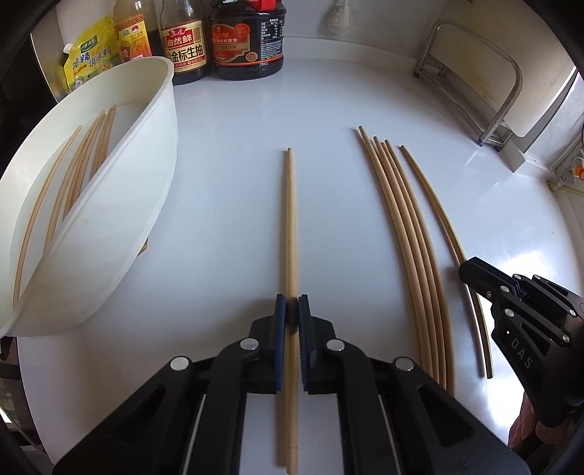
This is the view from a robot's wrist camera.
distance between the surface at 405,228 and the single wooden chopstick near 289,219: 88 millimetres
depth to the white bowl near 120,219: 89 millimetres
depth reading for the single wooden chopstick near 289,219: 150 millimetres
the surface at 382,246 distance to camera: 149 millimetres
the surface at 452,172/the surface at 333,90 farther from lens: the surface at 333,90
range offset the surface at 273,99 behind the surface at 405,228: 60 millimetres
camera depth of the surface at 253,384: 64 millimetres
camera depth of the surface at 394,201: 160 millimetres
